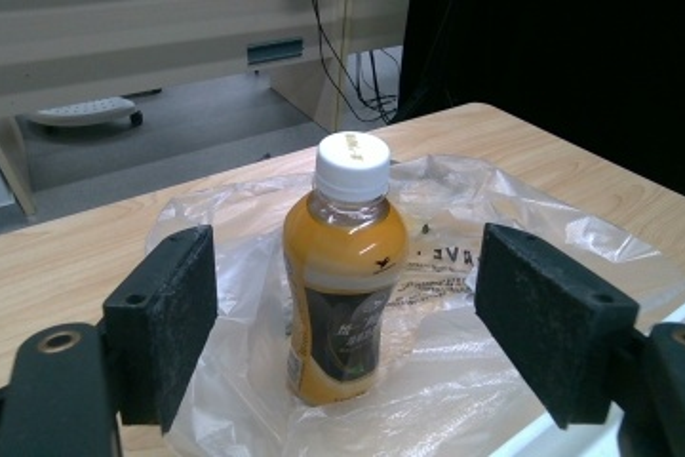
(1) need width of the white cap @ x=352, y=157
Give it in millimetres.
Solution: Best guess: 28 millimetres.
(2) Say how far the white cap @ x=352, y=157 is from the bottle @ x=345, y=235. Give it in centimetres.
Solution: Somewhere around 3.2 centimetres.
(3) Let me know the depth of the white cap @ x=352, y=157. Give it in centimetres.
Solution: Depth: 16.1 centimetres.
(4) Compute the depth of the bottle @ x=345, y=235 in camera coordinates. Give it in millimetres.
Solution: The depth is 171 millimetres.
